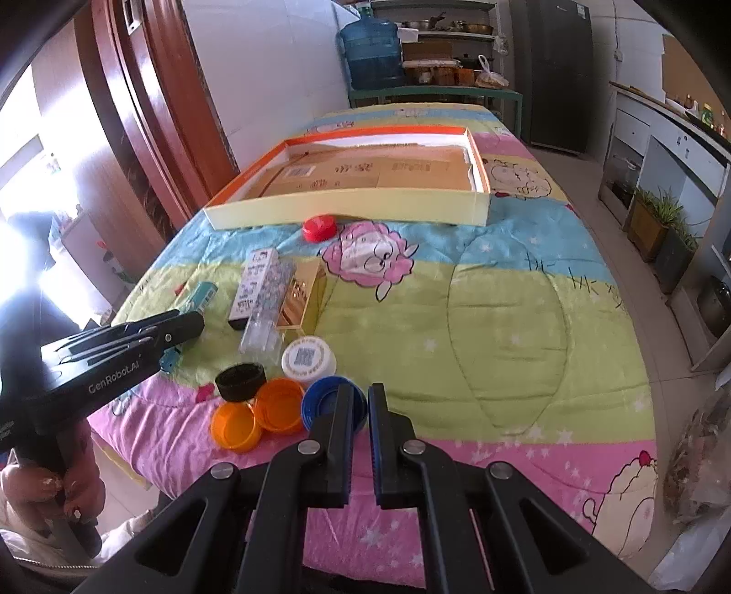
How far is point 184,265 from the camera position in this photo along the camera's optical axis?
262mm

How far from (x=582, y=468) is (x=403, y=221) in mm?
227

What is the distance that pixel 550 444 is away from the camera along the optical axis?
0.358 ft

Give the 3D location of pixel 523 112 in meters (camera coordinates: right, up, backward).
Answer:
(1.245, 1.602, -1.457)

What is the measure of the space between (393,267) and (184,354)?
0.173 m

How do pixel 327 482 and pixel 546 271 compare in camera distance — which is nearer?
pixel 327 482

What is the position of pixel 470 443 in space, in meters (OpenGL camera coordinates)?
(0.052, -0.061, -0.120)

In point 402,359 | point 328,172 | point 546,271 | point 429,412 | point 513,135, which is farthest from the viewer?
point 513,135

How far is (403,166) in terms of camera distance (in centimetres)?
30.2

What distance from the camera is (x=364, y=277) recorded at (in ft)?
0.661

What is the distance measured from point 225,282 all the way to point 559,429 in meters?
0.271

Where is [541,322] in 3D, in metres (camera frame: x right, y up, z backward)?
(0.114, -0.002, -0.153)

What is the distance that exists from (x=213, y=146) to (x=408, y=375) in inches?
18.79

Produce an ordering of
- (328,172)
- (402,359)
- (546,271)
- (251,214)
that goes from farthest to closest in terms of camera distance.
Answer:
1. (328,172)
2. (251,214)
3. (546,271)
4. (402,359)

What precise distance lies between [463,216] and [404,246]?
0.061 metres

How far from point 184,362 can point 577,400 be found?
26.3cm

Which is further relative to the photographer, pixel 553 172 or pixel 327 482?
pixel 553 172

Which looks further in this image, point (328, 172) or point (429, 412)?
point (328, 172)

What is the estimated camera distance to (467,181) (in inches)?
10.51

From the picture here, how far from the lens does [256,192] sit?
12.87 inches

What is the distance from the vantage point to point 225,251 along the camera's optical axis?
0.259m

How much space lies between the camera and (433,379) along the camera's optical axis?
0.145 metres

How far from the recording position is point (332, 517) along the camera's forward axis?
0.108m
